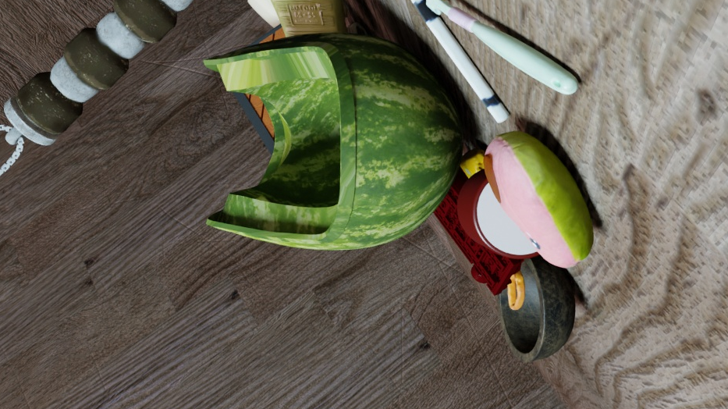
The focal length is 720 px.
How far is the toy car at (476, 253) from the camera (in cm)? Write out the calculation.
Opposite edges: (446, 193), (507, 285)
Actual size ~ 11.9 cm
Size in the image = sqrt((507 - 446)**2 + (285 - 193)**2) = 110 px
Depth = focal length * actual size / size in the image = 720 * 11.9 / 110 = 77.9 cm
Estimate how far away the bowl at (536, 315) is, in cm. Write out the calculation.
Opposite edges: (534, 257), (534, 360)
Actual size ~ 11.4 cm
Size in the image = 360 - 257 = 103 px
Depth = focal length * actual size / size in the image = 720 * 11.4 / 103 = 79.7 cm
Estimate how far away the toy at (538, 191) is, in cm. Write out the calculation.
Opposite edges: (494, 138), (588, 255)
Actual size ~ 10.7 cm
Size in the image = sqrt((588 - 494)**2 + (255 - 138)**2) = 150 px
Depth = focal length * actual size / size in the image = 720 * 10.7 / 150 = 51.4 cm
